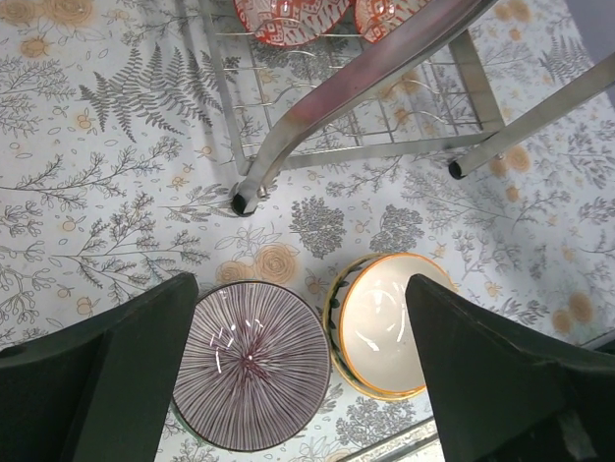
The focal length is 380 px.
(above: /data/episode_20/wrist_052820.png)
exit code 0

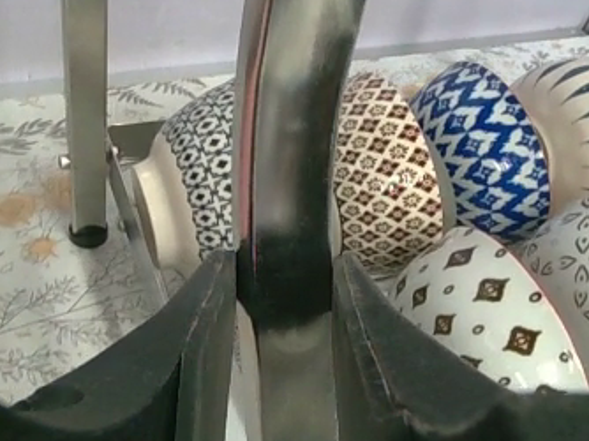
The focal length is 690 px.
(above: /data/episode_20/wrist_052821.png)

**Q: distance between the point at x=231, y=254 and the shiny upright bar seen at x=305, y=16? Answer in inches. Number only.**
2.1

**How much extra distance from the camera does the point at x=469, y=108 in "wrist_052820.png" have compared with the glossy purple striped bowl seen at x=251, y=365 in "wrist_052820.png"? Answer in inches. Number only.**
7.5

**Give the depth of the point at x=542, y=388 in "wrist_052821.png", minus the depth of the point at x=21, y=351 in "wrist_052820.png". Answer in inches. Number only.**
6.6

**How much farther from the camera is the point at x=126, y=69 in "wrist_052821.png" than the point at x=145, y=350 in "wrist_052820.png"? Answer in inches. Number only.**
18.2

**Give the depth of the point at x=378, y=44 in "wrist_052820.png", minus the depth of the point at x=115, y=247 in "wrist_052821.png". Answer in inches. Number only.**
-9.2

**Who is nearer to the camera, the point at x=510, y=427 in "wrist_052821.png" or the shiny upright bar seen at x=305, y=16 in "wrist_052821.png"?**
point at x=510, y=427 in "wrist_052821.png"

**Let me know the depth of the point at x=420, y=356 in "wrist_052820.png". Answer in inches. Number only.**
5.3

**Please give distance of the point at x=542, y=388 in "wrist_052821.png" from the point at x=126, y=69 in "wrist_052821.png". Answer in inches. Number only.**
17.2

